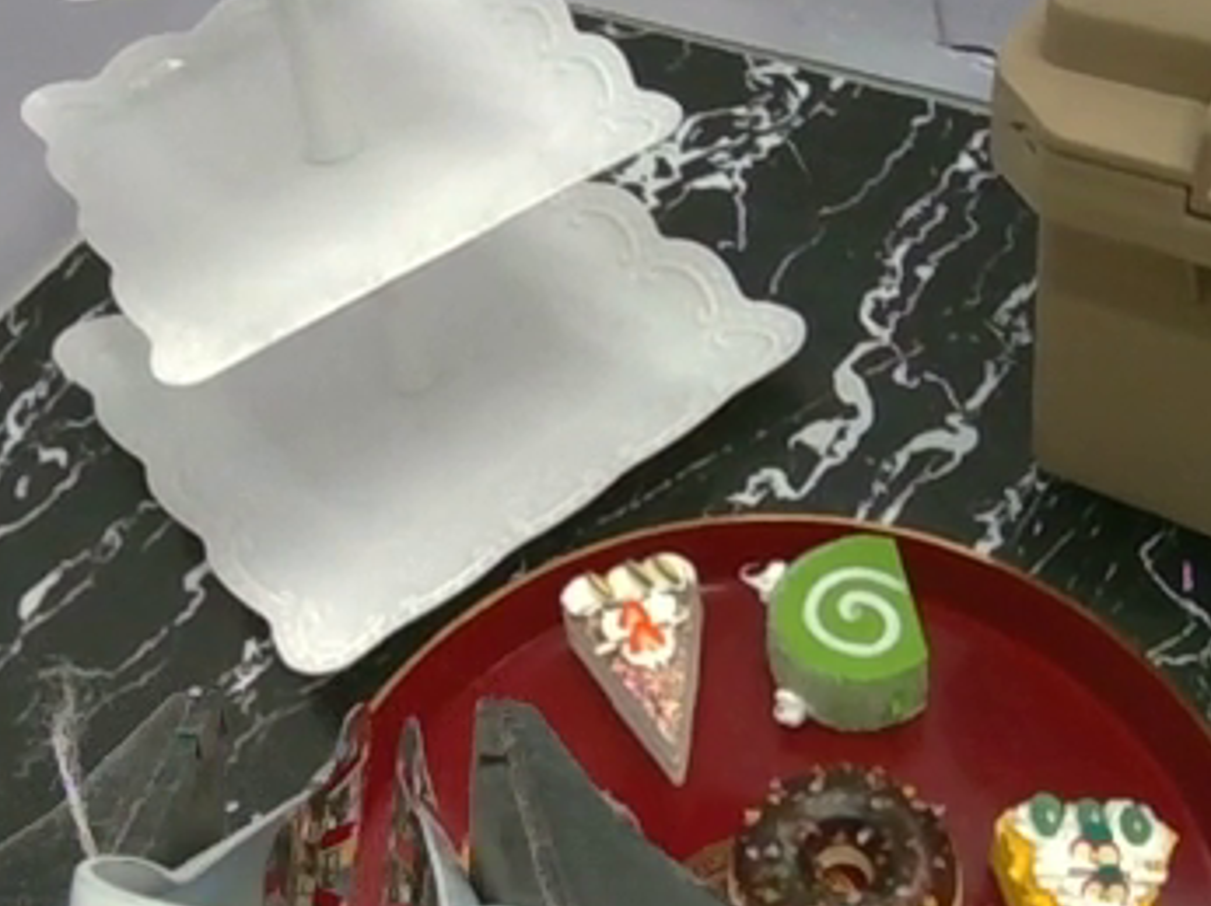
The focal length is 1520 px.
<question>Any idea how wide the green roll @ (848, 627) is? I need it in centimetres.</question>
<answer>4.9</answer>
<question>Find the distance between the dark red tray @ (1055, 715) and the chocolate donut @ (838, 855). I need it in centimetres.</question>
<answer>9.9</answer>
